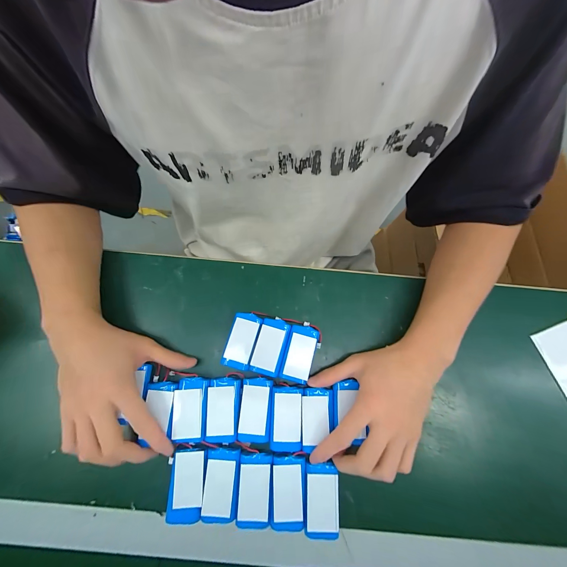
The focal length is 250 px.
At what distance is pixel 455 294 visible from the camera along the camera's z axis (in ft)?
0.95

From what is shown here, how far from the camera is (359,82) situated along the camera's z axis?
0.18 m

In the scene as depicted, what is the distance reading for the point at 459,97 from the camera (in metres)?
0.21

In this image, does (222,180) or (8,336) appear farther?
(8,336)

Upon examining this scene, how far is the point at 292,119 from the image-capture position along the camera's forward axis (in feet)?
0.66

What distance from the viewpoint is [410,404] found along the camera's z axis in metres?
0.27

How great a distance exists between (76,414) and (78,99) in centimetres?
29.4

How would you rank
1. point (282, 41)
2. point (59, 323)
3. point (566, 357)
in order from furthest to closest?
point (566, 357) → point (59, 323) → point (282, 41)

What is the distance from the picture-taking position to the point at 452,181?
0.950 feet

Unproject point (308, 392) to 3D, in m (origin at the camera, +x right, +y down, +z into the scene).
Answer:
(0.030, 0.130, 0.298)

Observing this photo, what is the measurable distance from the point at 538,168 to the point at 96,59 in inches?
16.53

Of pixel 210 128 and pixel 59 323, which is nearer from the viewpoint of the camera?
pixel 210 128

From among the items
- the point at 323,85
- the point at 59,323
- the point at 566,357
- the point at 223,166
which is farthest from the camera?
the point at 566,357

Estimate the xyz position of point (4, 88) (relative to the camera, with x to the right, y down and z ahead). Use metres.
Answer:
(-0.229, -0.160, 0.204)

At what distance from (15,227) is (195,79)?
1.38 meters

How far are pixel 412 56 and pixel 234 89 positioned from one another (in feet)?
0.42

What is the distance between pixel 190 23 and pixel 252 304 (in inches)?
10.42

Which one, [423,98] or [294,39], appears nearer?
[294,39]

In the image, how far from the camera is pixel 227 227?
33.5cm

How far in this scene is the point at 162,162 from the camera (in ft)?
0.79

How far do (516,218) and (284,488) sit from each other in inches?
15.92

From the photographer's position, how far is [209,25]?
0.485 feet

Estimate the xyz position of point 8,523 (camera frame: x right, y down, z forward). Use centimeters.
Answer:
(-29.9, 26.1, 27.0)
